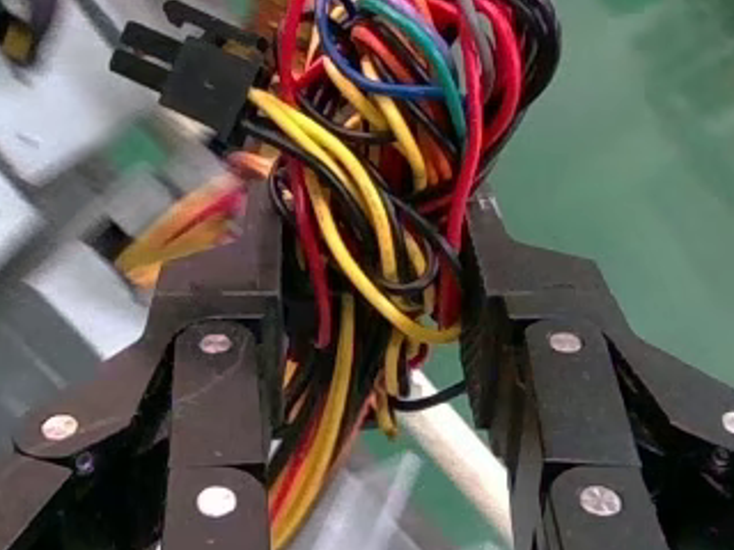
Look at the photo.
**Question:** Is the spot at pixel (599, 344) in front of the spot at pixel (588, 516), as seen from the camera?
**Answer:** No

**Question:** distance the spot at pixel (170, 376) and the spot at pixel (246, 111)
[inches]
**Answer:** 1.7 in

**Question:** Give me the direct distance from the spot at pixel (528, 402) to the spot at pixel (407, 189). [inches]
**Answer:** 1.9 in

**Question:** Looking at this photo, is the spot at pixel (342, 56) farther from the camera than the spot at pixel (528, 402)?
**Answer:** Yes

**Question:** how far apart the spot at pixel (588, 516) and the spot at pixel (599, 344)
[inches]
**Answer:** 1.2 in

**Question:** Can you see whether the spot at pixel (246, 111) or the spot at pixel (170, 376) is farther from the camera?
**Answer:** The spot at pixel (246, 111)

